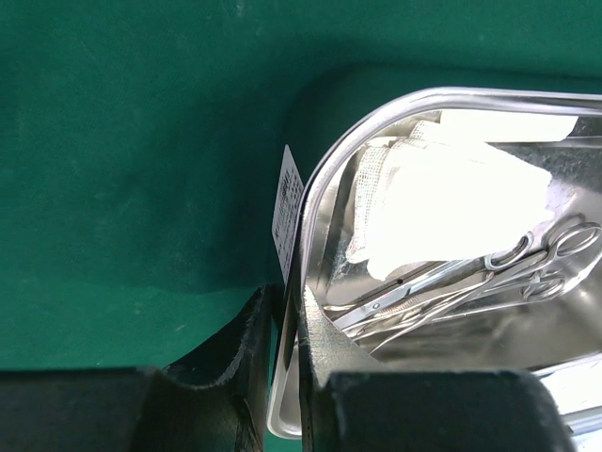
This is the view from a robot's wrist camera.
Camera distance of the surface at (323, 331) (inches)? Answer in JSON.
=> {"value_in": 3.7}
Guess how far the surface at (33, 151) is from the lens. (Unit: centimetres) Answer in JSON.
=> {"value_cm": 9.7}
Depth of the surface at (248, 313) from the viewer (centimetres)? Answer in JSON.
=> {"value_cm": 11.0}
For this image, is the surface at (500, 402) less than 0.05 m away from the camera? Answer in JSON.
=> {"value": true}
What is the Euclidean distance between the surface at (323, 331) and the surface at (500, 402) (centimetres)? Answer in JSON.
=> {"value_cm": 6.6}
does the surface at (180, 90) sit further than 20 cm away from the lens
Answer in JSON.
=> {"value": false}
